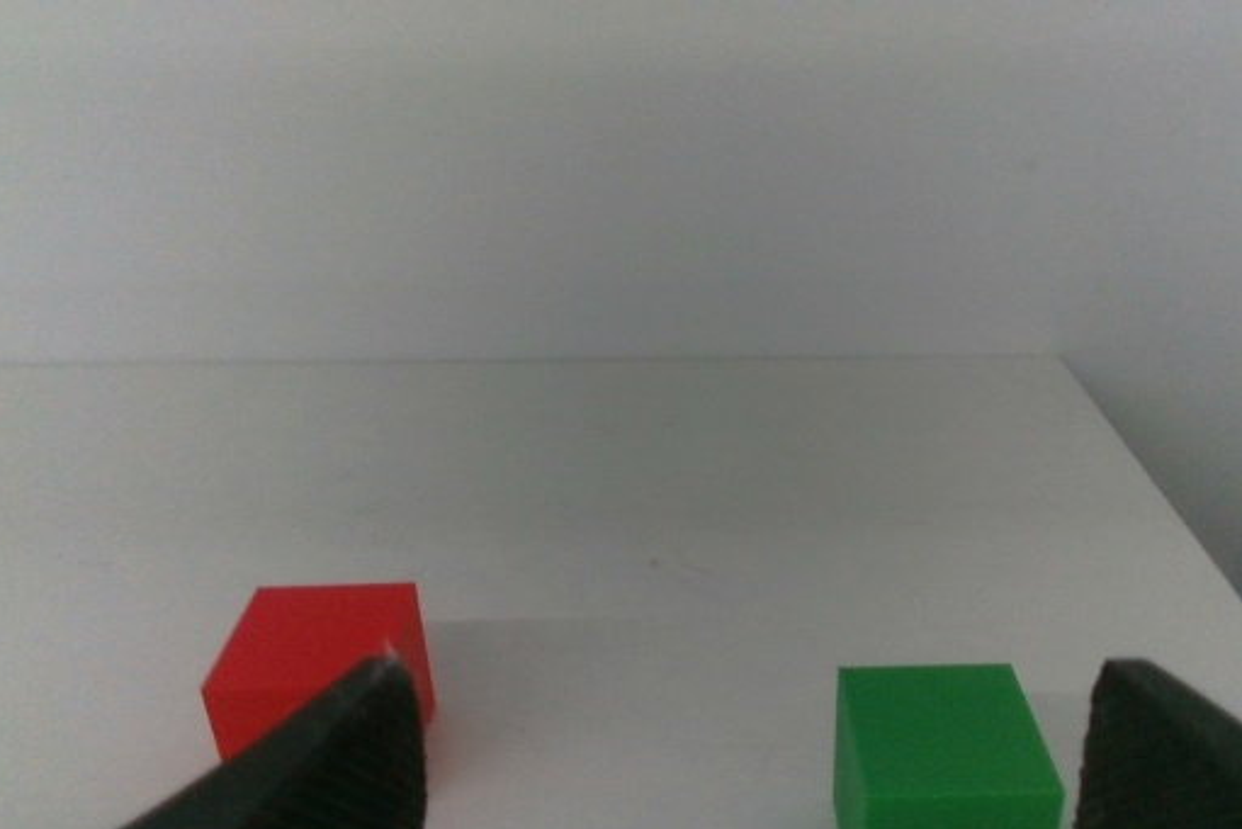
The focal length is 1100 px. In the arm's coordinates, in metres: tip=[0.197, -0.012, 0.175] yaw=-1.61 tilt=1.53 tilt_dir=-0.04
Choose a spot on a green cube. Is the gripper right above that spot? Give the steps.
Green cube: at (946, 774)
Where the gripper would land: below the picture
Error right in the picture: about 0.053 m
Error up in the picture: about 0.125 m
Picture right, in the arm's axes = (cos(yaw), sin(yaw)) = (cos(-1.61), sin(-1.61)) = (-0.039, -0.999)
Picture up, in the arm's axes = (-sin(yaw), cos(yaw)) = (0.999, -0.039)
Move = error right * picture right + error up * picture up = 0.053 * (-0.039, -0.999) + 0.125 * (0.999, -0.039) = (0.123, -0.058) m
Goal = tip + move = (0.197, -0.012) + (0.123, -0.058) = (0.320, -0.070) m
Distance to move = sqrt(0.123^2 + (-0.058)^2) = 0.136 m
Lined up (within 0.02 m)? 0.136 >= 0.02, so no
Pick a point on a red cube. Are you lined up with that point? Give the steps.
Red cube: at (314, 628)
Where the gripper would land: below the picture
Error right in the picture: about -0.126 m
Error up in the picture: about 0.191 m
Picture right, in the arm's axes = (cos(yaw), sin(yaw)) = (cos(-1.61), sin(-1.61)) = (-0.039, -0.999)
Picture up, in the arm's axes = (-sin(yaw), cos(yaw)) = (0.999, -0.039)
Move = error right * picture right + error up * picture up = -0.126 * (-0.039, -0.999) + 0.191 * (0.999, -0.039) = (0.196, 0.118) m
Goal = tip + move = (0.197, -0.012) + (0.196, 0.118) = (0.393, 0.106) m
Distance to move = sqrt(0.196^2 + 0.118^2) = 0.229 m
Lined up (within 0.02 m)? 0.229 >= 0.02, so no
